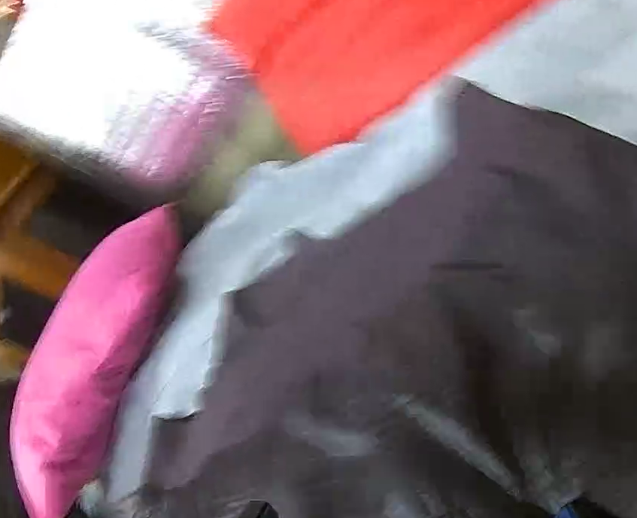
- pixel (611, 251) depth from viewpoint: 120 millimetres
- pixel (36, 422) depth from viewpoint: 443 millimetres
- pixel (189, 102) depth from viewpoint: 756 millimetres
- pixel (97, 414) depth from viewpoint: 457 millimetres
- pixel (100, 240) depth from viewpoint: 851 millimetres
- pixel (365, 474) depth from viewpoint: 157 millimetres
